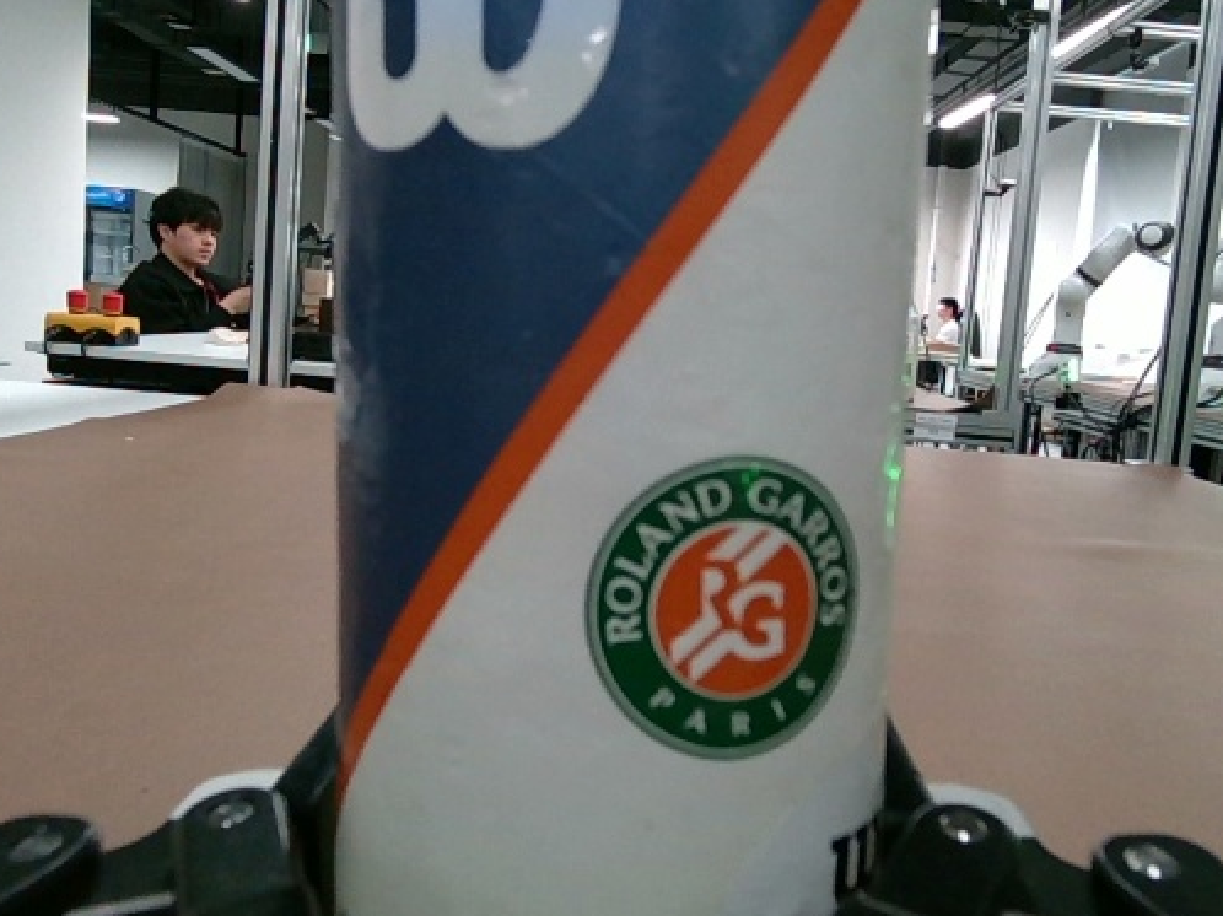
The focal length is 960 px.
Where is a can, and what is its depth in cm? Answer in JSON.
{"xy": [620, 384], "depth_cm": 8.4}
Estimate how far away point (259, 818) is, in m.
0.110
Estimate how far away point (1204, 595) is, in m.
0.588
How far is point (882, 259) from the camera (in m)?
0.092
